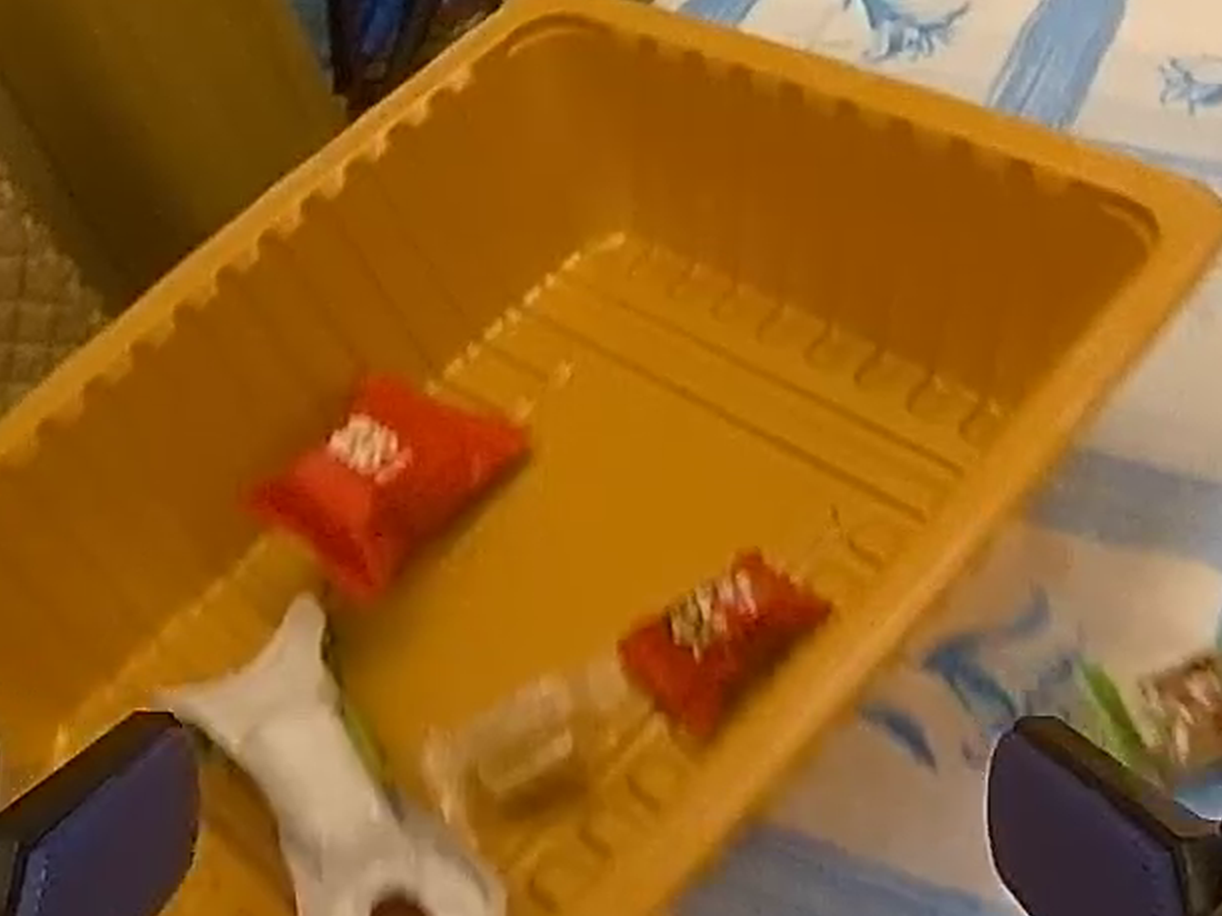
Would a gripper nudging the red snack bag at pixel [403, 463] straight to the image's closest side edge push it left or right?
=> left
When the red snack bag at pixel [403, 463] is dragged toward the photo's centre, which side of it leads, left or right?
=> right
